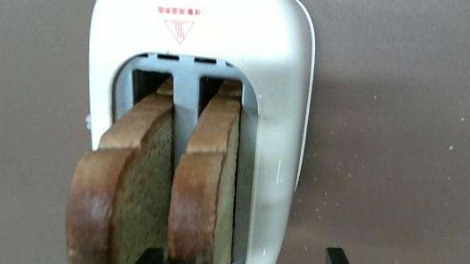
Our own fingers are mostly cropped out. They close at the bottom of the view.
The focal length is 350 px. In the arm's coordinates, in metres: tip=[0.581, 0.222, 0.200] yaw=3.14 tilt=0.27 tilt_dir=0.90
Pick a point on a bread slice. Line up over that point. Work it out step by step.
Bread slice: pixel (201, 215)
Spot straight below the gripper: (262, 210)
Gap right in the image: about -0.012 m
Gap up in the image: about 0.035 m
Image right, in the arm's axes = (cos(yaw), sin(yaw)) = (cos(3.14), sin(3.14)) = (-1.000, 0.002)
Image up, in the arm's axes = (-sin(yaw), cos(yaw)) = (-0.002, -1.000)
Move = gap right * image right + gap up * image up = -0.012 * (-1.000, 0.002) + 0.035 * (-0.002, -1.000) = (0.012, -0.035) m
Goal = tip + move = (0.581, 0.222) + (0.012, -0.035) = (0.593, 0.187) m
Length of the move = sqrt(0.012^2 + (-0.035)^2) = 0.037 m
Already lined up (within 0.02 m)? 0.037 >= 0.02, so no
